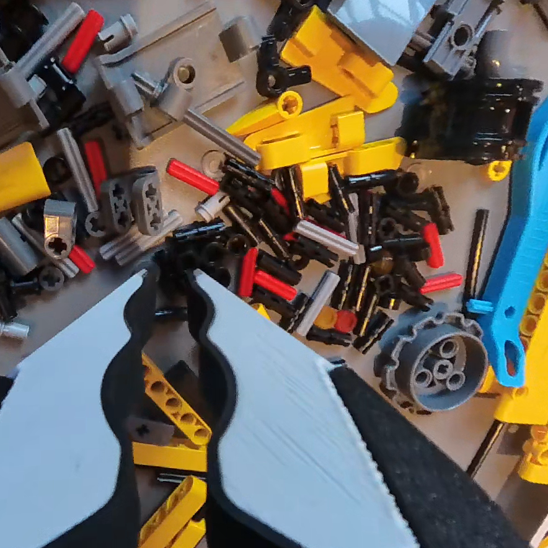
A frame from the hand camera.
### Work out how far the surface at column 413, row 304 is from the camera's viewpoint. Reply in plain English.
From the viewpoint of this photo, the surface at column 413, row 304 is 0.190 metres away.

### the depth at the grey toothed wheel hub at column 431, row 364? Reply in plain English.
The grey toothed wheel hub at column 431, row 364 is at a depth of 0.189 metres.

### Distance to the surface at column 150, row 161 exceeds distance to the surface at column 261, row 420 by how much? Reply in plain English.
Behind the surface at column 261, row 420, at a greater camera distance, sits the surface at column 150, row 161, by 0.062 metres.

